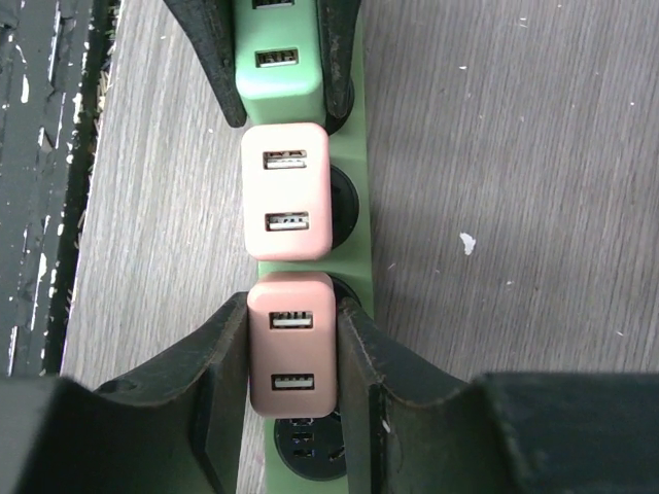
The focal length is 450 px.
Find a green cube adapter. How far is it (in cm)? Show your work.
Position in the image: (279, 76)
Edges: (235, 63), (320, 61)
Size in pixels = sqrt((320 - 235)**2 + (63 - 61)**2) = 85 px
True size ~ 2.5 cm
Depth = focal length * true size / size in pixels = 450 * 2.5 / 85 = 13.2 cm
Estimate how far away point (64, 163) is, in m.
0.23
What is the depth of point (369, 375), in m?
0.08
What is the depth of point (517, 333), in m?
0.21
